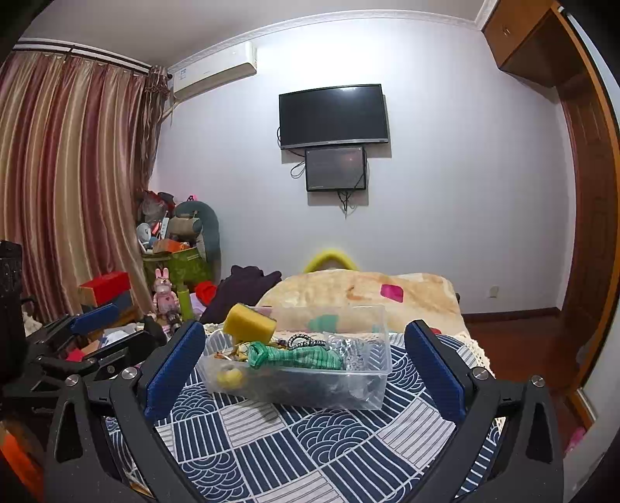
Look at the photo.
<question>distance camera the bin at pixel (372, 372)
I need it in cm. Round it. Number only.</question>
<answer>23</answer>
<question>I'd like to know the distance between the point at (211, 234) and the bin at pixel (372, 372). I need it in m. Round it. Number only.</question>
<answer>1.75</answer>
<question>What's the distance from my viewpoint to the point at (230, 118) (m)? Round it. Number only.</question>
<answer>1.64</answer>
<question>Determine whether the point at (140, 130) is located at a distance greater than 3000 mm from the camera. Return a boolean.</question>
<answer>False</answer>
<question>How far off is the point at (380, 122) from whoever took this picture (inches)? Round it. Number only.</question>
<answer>52</answer>
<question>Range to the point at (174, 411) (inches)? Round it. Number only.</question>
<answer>10</answer>
